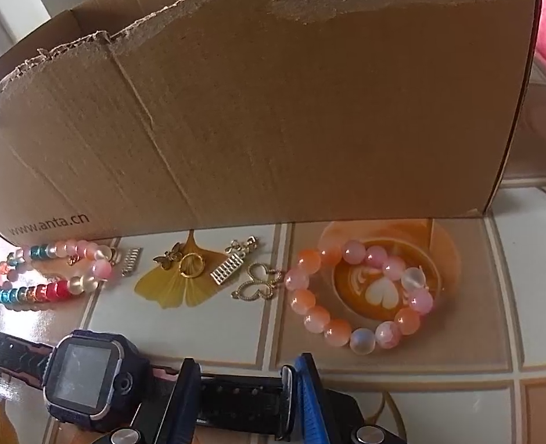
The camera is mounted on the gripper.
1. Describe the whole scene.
A cardboard box stands at the back of a tile-patterned surface. In front of it lie two beaded bracelets and several small metallic charms, with a dark smartwatch nearer the camera. Dark gripper jaws, one with a blue part, reach in from the bottom edge.
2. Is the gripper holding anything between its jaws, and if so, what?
No, nothing is clearly gripped.
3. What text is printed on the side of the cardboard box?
www.anta.cn
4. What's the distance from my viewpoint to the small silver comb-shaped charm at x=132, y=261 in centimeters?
About 17.0 centimetres.
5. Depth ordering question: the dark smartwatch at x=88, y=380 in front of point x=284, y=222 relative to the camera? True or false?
true
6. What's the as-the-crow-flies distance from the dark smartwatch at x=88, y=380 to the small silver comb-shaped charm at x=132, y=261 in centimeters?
My estimate is 6.9 centimetres.
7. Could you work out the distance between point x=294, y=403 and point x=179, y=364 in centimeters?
My estimate is 5.1 centimetres.
